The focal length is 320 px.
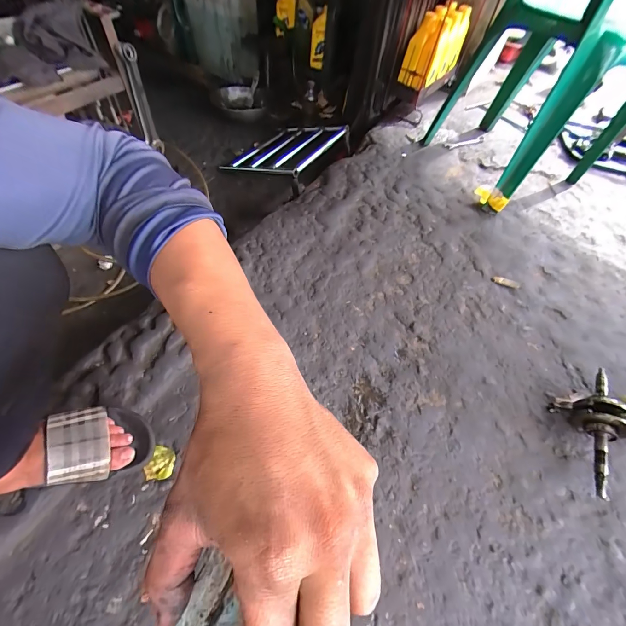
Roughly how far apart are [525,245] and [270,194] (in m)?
0.874

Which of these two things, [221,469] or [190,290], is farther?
[190,290]

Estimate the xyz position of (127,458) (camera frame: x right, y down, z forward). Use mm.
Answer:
(-293, 231, 502)

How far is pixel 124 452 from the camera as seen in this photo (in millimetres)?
502

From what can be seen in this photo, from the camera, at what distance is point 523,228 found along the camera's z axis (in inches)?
39.02

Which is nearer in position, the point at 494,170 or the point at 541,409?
the point at 541,409

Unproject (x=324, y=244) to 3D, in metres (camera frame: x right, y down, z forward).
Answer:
(0.032, -0.184, 0.854)

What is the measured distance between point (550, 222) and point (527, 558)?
97.1cm

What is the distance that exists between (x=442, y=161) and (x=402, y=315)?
714 millimetres

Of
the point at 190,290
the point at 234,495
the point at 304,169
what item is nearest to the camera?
the point at 234,495

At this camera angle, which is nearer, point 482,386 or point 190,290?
point 190,290

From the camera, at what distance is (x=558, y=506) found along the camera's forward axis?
562 mm

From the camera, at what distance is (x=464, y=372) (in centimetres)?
69.2

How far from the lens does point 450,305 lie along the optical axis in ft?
2.618

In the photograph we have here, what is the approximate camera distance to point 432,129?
1198 millimetres

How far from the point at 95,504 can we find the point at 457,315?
80.5 cm

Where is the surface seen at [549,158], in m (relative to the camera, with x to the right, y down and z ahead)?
(0.921, -0.603, 1.244)

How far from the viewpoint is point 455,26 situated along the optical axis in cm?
117.9

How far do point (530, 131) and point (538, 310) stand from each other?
47.2cm

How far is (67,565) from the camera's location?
45.3cm

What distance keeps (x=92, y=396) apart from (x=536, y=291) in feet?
3.444

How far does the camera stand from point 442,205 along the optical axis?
1030mm

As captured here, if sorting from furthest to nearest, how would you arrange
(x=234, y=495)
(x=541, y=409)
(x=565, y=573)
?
(x=541, y=409) → (x=565, y=573) → (x=234, y=495)
